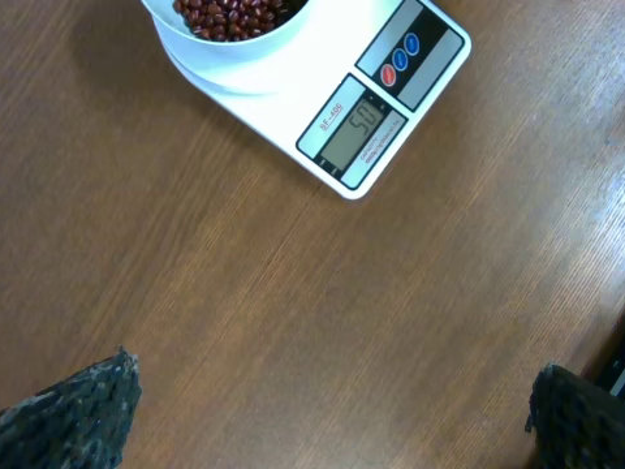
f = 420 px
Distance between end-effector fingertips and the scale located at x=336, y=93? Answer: about 252mm
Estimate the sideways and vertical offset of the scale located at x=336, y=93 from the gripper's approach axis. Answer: left by 4mm, up by 30mm
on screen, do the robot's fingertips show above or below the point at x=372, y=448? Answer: above
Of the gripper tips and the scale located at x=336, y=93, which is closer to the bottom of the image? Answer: the gripper tips
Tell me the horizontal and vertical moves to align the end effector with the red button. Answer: right by 34mm, up by 43mm
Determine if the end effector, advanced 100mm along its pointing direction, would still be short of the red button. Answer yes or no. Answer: yes
